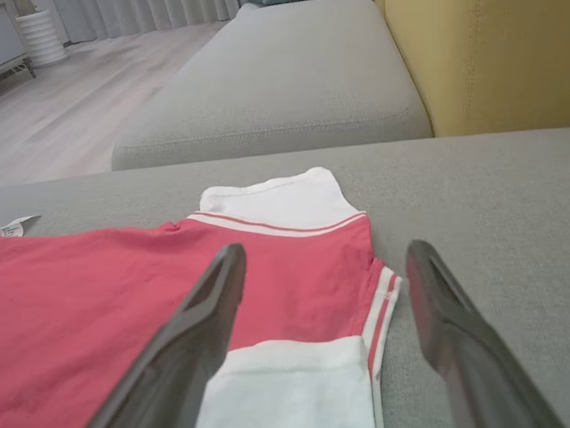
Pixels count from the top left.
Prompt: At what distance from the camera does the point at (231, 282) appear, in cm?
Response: 9.7 cm

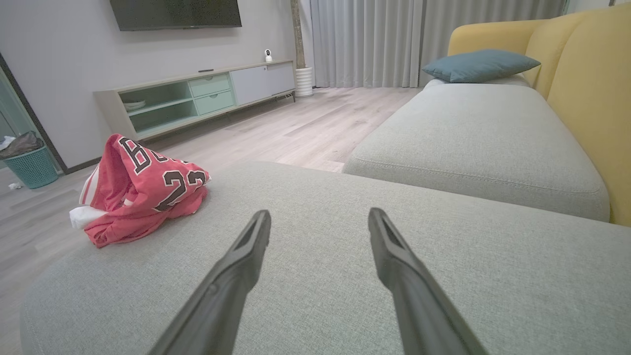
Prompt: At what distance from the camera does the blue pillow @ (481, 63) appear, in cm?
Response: 132.6 cm

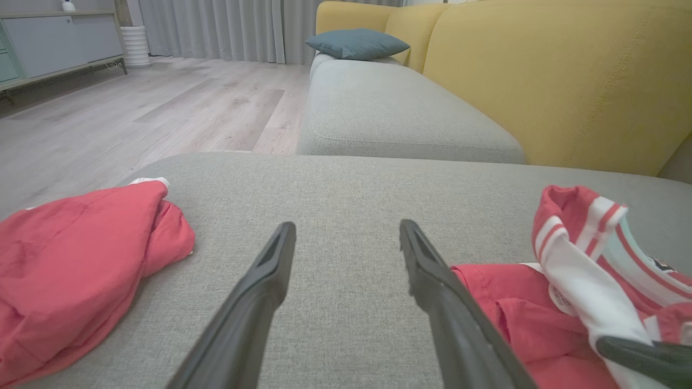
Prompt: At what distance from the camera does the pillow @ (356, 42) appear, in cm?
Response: 150.2 cm

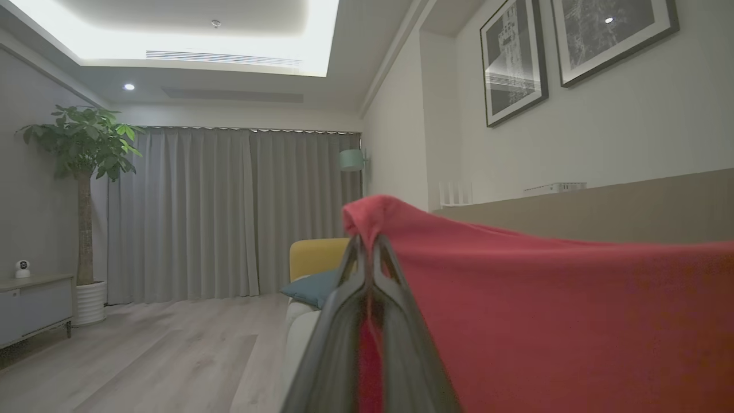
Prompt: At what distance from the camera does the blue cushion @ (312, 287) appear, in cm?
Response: 168.2 cm

